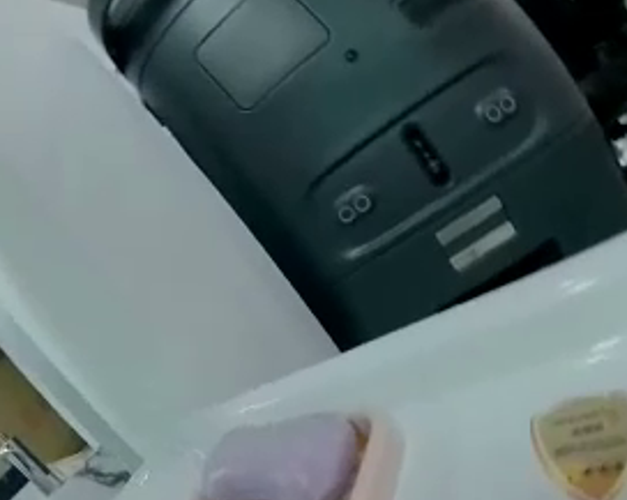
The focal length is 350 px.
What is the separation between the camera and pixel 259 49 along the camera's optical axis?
470mm

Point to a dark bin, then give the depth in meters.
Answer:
(351,70), 0.464 meters

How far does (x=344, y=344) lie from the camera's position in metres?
0.544

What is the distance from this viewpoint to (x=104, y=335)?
0.321 m

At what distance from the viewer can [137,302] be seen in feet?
1.059

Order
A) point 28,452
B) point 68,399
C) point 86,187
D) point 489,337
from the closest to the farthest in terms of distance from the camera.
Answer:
point 489,337 → point 86,187 → point 28,452 → point 68,399

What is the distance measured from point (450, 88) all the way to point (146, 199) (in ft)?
1.304

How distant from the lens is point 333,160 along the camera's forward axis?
49.0 cm

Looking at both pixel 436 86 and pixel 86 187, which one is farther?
pixel 436 86

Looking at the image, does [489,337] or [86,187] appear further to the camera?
[86,187]

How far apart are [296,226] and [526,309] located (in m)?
0.392

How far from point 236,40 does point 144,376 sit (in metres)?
0.458

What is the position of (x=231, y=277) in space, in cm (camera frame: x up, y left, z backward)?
(-3.1, 9.7, -41.1)

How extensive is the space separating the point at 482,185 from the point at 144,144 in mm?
434

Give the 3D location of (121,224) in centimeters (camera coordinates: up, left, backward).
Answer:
(3.6, 19.9, -34.0)

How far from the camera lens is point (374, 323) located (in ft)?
1.728

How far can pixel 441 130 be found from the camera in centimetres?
46.7

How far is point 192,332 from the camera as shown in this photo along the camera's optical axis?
35.2cm
